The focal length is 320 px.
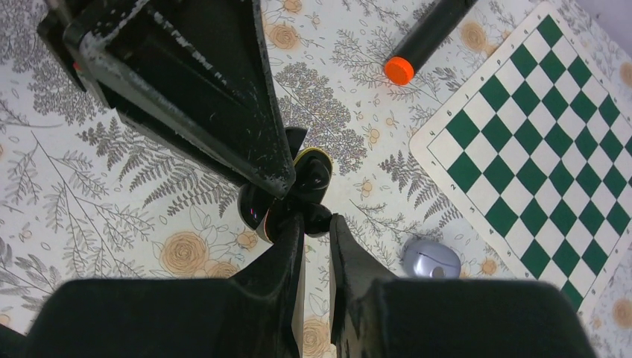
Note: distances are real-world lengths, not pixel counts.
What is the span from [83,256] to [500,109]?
48.2cm

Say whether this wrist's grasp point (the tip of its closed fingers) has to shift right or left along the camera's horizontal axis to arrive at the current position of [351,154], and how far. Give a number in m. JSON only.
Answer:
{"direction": "right", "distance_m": 0.036}

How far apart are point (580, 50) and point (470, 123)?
24.3cm

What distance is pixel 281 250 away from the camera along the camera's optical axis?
0.100 metres

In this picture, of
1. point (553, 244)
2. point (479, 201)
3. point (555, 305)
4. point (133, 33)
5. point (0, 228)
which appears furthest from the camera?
point (553, 244)

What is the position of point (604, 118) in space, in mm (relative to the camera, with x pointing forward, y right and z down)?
(466, 418, -93)

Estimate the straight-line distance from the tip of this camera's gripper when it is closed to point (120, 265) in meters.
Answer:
0.219

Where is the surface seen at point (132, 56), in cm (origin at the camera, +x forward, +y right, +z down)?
(10.5, -6.2, -4.2)

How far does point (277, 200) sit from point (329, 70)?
244 millimetres

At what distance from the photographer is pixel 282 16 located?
341 mm

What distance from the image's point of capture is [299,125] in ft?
1.097

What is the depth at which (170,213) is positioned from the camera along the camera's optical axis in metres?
0.291

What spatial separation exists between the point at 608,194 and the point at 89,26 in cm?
60.1

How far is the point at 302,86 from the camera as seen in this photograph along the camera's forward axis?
0.340 metres

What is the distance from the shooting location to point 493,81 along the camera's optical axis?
1.358 feet

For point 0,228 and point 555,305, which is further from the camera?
point 0,228

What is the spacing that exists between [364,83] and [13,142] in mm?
327

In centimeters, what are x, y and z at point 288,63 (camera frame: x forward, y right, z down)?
(33.7, -3.3, -12.5)

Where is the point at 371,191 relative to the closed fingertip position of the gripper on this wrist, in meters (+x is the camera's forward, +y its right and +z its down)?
(0.201, 0.058, -0.009)

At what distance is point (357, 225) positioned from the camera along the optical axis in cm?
34.1

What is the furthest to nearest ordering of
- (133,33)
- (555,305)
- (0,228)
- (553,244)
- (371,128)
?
(553,244), (371,128), (0,228), (133,33), (555,305)

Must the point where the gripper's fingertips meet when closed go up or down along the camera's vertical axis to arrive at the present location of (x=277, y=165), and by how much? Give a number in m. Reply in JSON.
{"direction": "up", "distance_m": 0.025}

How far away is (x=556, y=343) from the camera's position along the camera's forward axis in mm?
30

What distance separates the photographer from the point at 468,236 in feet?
1.246

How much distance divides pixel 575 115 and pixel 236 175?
50.7 cm

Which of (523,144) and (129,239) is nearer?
(129,239)

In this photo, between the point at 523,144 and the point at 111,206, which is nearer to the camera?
the point at 111,206
